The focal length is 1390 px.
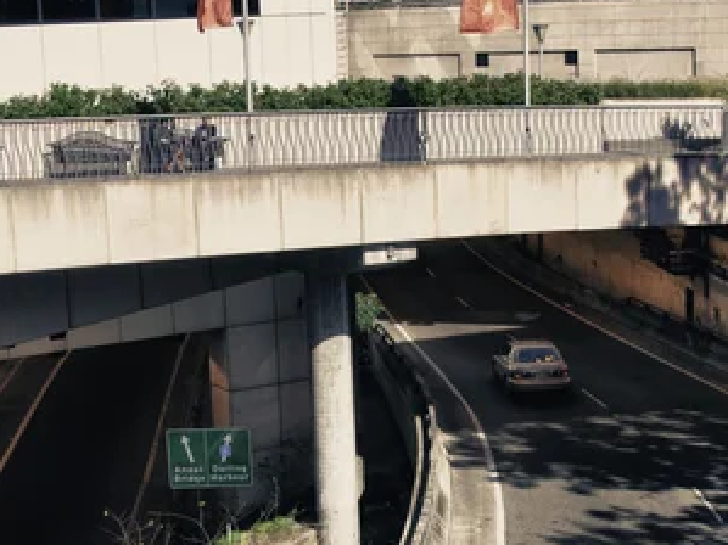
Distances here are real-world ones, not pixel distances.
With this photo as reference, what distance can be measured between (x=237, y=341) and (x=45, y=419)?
11.9 metres

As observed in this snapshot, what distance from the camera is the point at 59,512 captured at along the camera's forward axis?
3422cm

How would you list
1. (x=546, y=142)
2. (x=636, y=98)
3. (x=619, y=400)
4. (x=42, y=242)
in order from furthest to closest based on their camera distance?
1. (x=636, y=98)
2. (x=619, y=400)
3. (x=546, y=142)
4. (x=42, y=242)

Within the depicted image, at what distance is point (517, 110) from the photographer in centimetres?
2578

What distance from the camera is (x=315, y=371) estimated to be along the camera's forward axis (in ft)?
90.1

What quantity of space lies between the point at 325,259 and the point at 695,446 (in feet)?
35.0

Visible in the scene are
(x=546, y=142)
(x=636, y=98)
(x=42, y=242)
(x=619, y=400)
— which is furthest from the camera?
(x=636, y=98)

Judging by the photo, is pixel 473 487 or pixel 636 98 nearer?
pixel 473 487

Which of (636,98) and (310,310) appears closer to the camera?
(310,310)

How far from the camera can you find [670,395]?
36861mm

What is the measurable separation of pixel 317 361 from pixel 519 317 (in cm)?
2334

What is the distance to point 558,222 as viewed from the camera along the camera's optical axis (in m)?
25.6

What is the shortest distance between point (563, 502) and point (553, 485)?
1150mm

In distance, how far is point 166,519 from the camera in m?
32.8

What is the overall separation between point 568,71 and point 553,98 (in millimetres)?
18157

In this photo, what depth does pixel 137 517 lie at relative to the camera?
33322 millimetres

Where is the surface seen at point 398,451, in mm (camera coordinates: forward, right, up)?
(36127, 877, -4629)

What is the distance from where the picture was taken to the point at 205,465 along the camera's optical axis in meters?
27.6

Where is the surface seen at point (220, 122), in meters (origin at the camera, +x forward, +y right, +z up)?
(24.49, -2.54, 2.65)

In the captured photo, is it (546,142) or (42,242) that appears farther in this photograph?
(546,142)

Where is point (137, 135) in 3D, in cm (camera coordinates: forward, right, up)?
(2354, -386, 235)

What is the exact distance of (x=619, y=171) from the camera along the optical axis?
25.7 meters

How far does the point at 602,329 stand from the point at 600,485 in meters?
17.5
